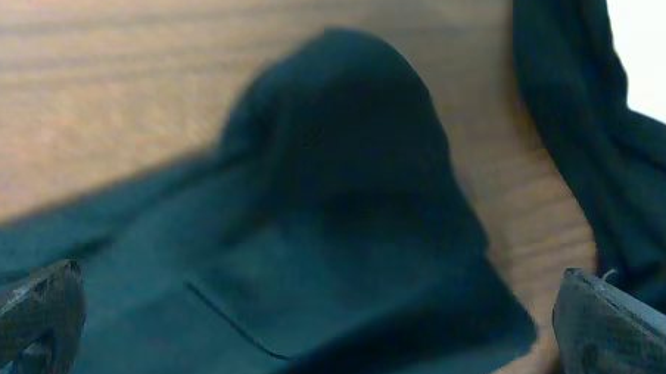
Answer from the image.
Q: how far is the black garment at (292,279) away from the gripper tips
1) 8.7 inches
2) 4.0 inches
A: 2) 4.0 inches
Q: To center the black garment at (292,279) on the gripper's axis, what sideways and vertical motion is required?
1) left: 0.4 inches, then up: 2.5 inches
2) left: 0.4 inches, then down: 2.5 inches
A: 2) left: 0.4 inches, then down: 2.5 inches
